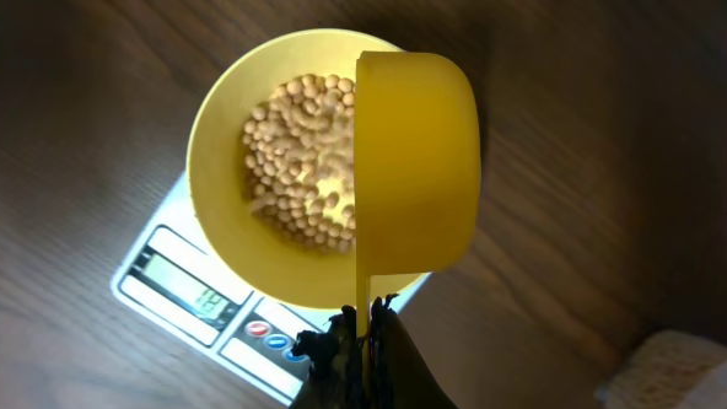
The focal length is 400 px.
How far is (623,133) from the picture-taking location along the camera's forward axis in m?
0.261

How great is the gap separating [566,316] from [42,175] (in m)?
0.355

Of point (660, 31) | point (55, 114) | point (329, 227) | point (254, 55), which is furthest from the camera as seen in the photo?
point (660, 31)

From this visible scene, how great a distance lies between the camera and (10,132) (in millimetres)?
227

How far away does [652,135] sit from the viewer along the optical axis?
0.263 m

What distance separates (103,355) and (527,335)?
29.0cm

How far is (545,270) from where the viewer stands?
0.905 feet

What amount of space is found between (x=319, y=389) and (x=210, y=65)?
216 millimetres

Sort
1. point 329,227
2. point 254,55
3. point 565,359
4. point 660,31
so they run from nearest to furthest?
point 254,55
point 329,227
point 660,31
point 565,359

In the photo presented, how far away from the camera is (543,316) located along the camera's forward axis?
0.283 metres

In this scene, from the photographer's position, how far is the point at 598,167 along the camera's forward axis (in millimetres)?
264

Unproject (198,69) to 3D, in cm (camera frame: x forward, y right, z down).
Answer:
(22.9, -9.7, -7.9)

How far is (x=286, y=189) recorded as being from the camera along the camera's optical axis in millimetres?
198

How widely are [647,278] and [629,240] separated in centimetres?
3.3

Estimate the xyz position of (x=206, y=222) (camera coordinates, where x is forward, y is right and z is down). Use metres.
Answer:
(0.169, -0.067, 0.008)

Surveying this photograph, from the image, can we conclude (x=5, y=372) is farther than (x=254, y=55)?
Yes

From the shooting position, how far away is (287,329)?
246 millimetres

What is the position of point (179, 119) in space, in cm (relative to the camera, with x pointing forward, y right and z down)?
(23.4, -11.0, -5.1)

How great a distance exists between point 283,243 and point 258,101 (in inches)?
2.77

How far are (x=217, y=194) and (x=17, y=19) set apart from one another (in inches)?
6.60

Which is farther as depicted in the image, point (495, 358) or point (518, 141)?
point (495, 358)

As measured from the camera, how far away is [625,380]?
28.0 centimetres

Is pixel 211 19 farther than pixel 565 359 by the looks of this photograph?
No
